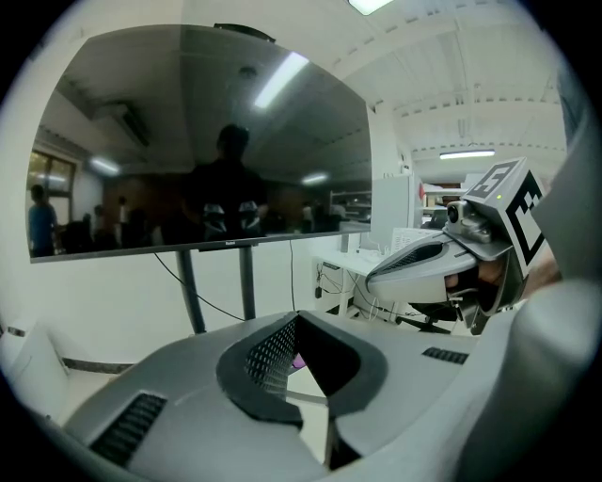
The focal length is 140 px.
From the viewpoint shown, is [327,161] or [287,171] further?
[327,161]

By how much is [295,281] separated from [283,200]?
0.806m

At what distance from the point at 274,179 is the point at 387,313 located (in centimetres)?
160.7

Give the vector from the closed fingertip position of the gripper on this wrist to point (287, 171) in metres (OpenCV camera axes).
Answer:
(-0.041, -0.236, 0.255)

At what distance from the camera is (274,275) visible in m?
0.945

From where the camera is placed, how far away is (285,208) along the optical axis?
380 mm

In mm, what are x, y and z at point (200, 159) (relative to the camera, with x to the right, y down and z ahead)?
(-212, -170, 246)

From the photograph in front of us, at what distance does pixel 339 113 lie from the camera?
43.4 centimetres

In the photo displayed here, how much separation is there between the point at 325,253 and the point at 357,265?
30.8 cm

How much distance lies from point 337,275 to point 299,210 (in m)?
0.968

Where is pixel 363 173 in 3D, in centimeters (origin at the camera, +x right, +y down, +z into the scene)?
(28.0, -28.5, 55.9)

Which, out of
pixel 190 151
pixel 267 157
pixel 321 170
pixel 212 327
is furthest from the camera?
pixel 212 327

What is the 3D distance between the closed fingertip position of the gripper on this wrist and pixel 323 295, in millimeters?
1235

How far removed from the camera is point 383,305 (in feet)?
4.168

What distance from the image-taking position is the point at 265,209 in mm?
349

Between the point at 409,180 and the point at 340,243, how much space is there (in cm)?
88.1

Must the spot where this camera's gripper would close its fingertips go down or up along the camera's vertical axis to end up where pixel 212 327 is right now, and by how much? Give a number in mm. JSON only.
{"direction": "down", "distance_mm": 518}

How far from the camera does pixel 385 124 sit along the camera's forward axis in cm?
145.5

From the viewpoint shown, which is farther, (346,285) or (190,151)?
(346,285)

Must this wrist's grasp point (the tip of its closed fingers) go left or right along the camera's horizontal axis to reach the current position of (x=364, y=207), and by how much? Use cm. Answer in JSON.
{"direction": "right", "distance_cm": 28.1}

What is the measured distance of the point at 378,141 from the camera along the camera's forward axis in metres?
1.374

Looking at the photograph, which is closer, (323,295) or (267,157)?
(267,157)

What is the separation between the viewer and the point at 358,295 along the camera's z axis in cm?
148.4

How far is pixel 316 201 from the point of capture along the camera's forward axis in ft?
1.429

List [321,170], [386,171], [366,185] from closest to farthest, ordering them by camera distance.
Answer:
[321,170] → [366,185] → [386,171]

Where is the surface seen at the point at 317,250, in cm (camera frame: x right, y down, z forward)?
(14.7, 10.0, 115.2)

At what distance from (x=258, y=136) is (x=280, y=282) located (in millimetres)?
890
